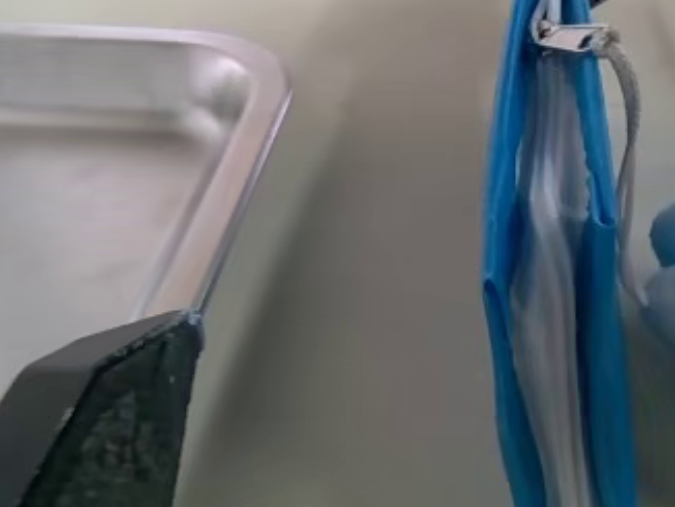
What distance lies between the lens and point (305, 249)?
237 mm

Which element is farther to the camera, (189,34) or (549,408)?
(189,34)

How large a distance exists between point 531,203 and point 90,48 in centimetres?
19.7

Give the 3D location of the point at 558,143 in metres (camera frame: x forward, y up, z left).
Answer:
(0.132, 0.018, -0.036)

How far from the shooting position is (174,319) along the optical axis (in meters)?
0.097

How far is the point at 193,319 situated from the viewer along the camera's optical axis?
102mm

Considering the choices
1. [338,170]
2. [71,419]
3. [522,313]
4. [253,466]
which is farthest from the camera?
[338,170]

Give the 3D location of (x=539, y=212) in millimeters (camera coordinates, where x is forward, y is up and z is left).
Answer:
(130, 7, -33)

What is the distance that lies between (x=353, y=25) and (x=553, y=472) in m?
0.250

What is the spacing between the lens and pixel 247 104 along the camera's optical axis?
9.76 inches

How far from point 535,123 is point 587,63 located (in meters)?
0.013

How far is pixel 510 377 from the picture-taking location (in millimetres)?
134

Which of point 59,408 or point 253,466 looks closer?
point 59,408

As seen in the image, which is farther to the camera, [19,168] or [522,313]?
[19,168]

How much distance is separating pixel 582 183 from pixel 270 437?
9.3 centimetres

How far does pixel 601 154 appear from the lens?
0.128 metres

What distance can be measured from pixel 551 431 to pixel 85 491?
8.6cm

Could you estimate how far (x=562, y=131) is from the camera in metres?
0.132

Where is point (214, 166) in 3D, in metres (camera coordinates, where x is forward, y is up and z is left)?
(0.266, 0.028, 0.039)

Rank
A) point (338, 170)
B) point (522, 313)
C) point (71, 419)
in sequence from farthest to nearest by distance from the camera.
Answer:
point (338, 170)
point (522, 313)
point (71, 419)

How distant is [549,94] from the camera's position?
133 millimetres

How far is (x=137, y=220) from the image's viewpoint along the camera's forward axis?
0.249 m
